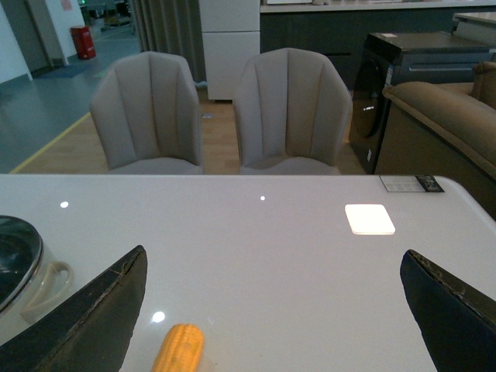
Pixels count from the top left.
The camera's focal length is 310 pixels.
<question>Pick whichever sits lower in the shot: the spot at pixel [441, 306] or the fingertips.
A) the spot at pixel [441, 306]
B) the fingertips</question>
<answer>A</answer>
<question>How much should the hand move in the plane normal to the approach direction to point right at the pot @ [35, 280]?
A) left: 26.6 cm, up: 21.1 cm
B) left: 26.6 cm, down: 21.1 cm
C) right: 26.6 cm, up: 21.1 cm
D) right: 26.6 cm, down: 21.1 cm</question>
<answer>B</answer>
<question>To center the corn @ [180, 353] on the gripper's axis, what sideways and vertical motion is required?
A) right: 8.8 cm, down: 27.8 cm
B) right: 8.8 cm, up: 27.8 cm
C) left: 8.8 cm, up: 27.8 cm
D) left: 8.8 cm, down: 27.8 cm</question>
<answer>D</answer>
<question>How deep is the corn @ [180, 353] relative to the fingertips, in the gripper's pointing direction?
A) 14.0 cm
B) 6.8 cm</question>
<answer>A</answer>
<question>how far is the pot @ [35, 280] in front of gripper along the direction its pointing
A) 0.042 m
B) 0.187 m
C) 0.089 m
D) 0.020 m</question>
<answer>B</answer>
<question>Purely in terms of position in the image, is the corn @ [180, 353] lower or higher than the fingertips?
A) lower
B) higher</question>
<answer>A</answer>
